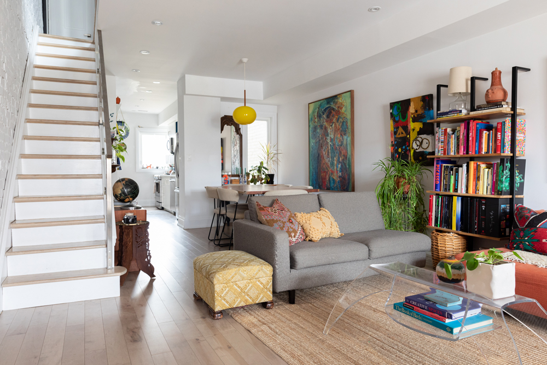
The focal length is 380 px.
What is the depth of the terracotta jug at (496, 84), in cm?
345.5
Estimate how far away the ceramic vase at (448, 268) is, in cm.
209.6
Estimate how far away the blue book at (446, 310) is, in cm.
194.6
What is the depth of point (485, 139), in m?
3.602
